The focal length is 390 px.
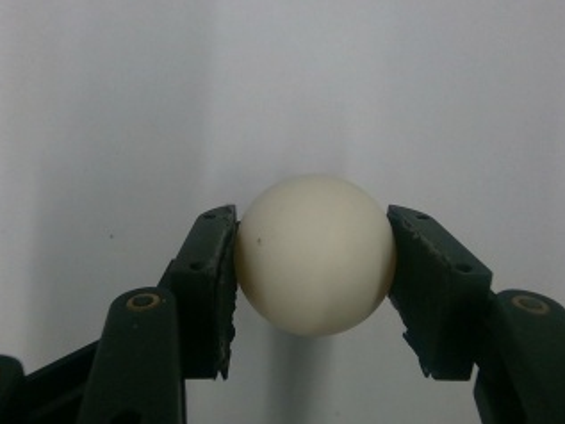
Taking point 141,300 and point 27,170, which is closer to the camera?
point 141,300

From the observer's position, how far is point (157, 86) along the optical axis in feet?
0.47

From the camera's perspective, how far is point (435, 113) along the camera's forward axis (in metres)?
0.14

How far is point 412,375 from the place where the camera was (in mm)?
141

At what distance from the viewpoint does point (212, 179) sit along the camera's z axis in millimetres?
144

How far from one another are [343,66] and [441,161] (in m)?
0.05

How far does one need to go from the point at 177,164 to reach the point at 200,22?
55 mm

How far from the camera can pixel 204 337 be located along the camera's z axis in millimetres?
70

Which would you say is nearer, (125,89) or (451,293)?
(451,293)

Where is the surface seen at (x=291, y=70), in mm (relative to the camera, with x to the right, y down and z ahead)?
(3, -53, 144)

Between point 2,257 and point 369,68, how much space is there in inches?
6.16

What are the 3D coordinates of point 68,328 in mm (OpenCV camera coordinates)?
(-81, 44, 144)

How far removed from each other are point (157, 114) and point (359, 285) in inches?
4.24

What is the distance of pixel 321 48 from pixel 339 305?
10.6 centimetres

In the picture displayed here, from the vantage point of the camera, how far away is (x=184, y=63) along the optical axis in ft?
0.47

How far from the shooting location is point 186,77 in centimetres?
14.4

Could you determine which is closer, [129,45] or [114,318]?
[114,318]

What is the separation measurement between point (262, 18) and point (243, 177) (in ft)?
0.20

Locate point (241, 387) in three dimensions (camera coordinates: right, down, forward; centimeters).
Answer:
(-1.5, 6.5, 14.2)

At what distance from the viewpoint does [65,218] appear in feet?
0.47

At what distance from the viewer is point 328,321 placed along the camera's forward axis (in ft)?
0.24
